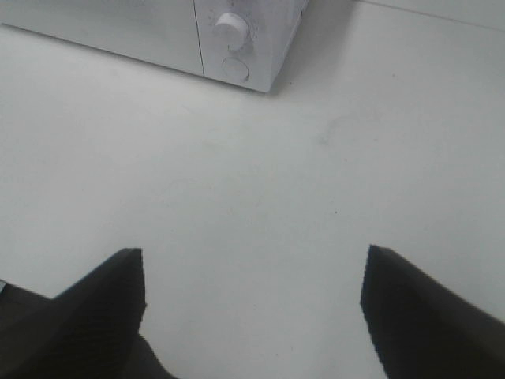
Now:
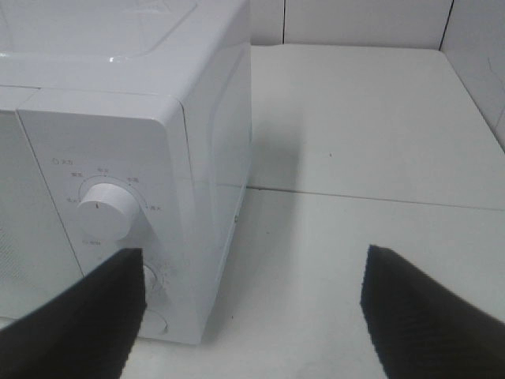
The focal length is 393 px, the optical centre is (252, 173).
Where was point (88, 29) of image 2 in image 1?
out of view
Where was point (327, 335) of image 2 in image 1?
[359, 103]
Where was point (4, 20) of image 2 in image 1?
out of view
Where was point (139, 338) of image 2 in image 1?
[225, 84]
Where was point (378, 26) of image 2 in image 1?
out of view
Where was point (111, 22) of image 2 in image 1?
out of view
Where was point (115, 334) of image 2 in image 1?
on the gripper
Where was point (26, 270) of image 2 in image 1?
[156, 17]
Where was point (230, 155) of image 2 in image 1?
out of view
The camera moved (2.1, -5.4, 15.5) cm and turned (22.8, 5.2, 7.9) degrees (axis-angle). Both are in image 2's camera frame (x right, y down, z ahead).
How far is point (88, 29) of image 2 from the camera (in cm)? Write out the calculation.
In image 1: out of view, so can't triangulate
Estimated depth: about 35.5 cm
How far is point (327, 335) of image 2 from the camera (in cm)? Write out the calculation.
In image 1: (359, 103)
Lens distortion: small
Without the rotation = (359, 103) rotated by (-22.8, -5.2, -7.9) degrees = (322, 249)
Shift in y = 249 - 335 = -86 px
Pixels from centre = 249 - 173 = 76 px
Depth = (focal length * move down - pixels from centre * move ahead) / shift = (393 * (-5.4) - 76 * 15.5) / (-86) = (-2122.2 - 1178) / (-86) = -3300.2 / (-86) = 38.4 cm
